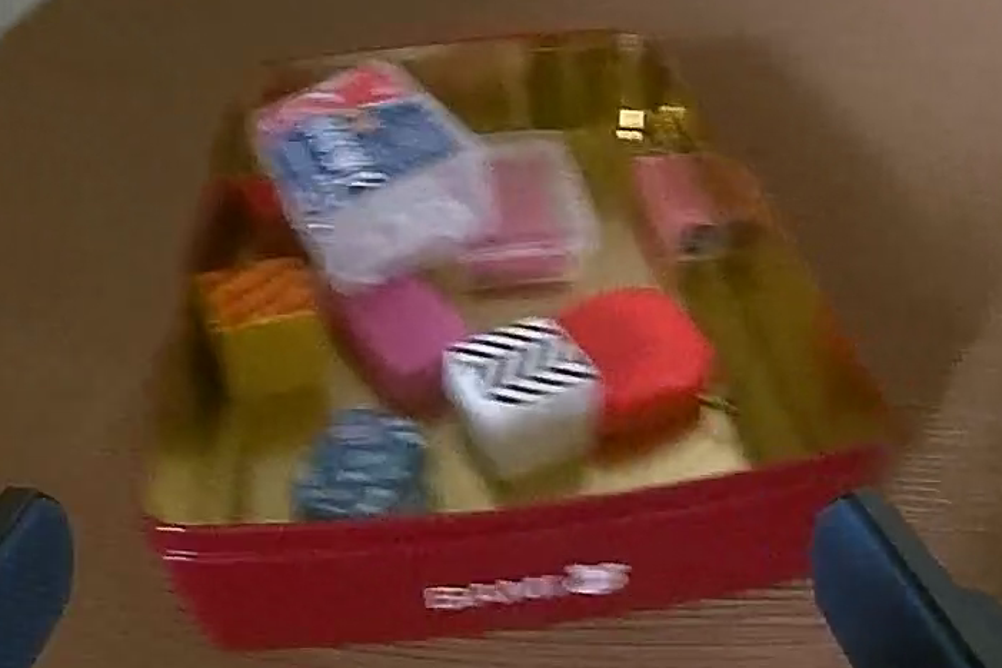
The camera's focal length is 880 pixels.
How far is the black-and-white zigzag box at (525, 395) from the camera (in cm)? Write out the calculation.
True size ~ 4.7 cm
Edges: (493, 329), (561, 468)
Size in the image = sqrt((561 - 493)**2 + (468 - 329)**2) = 155 px
Depth = focal length * true size / size in the image = 880 * 4.7 / 155 = 26.7 cm
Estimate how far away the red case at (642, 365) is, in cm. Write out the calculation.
True size ~ 5.3 cm
Edges: (622, 288), (663, 443)
Size in the image = sqrt((663 - 622)**2 + (443 - 288)**2) = 160 px
Depth = focal length * true size / size in the image = 880 * 5.3 / 160 = 29.1 cm
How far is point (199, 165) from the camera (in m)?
0.413
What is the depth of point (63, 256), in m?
0.363
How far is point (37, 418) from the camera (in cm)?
28.9
